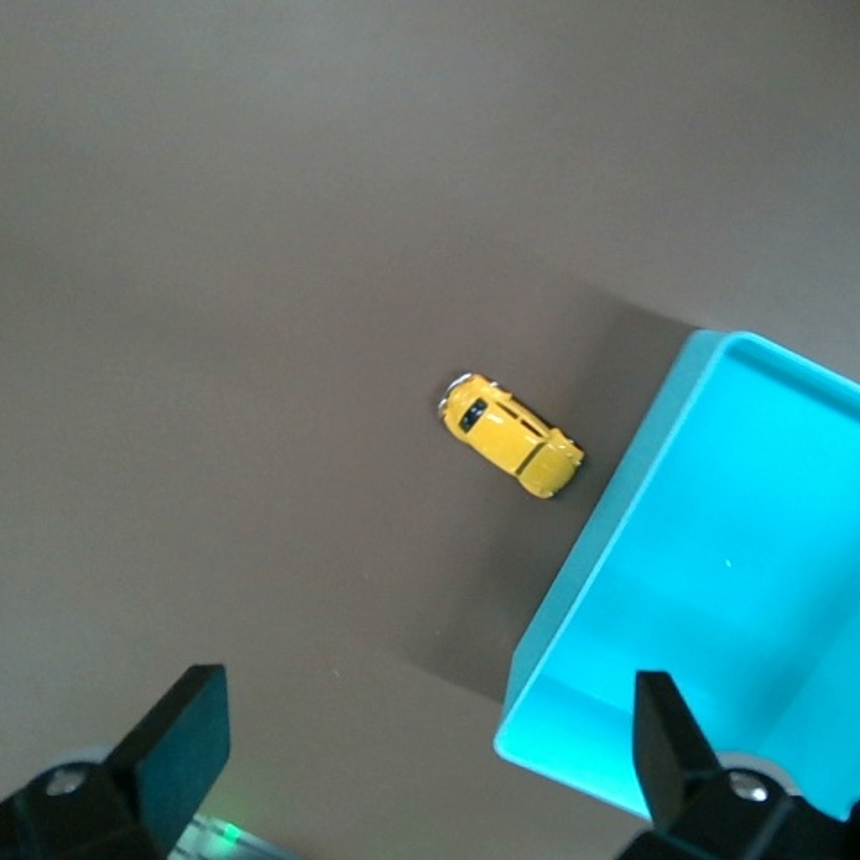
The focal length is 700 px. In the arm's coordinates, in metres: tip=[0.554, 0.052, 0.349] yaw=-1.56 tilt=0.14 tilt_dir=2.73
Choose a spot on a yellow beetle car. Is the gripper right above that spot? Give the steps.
Yellow beetle car: at (481, 412)
Where the gripper would land: (489, 407)
Error right in the image ≈ -0.006 m
Error up in the image ≈ -0.003 m
Image right, in the arm's axes = (cos(yaw), sin(yaw)) = (cos(-1.56), sin(-1.56)) = (0.011, -1.000)
Image up, in the arm's axes = (-sin(yaw), cos(yaw)) = (1.000, 0.011)
Move = error right × image right + error up × image up = -0.006 × (0.011, -1.000) + (-0.003) × (1.000, 0.011) = (-0.003, 0.006) m
Goal = tip + move = (0.554, 0.052) + (-0.003, 0.006) = (0.551, 0.058) m
Distance to move = √((-0.003)² + 0.006²) = 0.007 m
Lined up (within 0.02 m)? 0.007 < 0.02, so yes
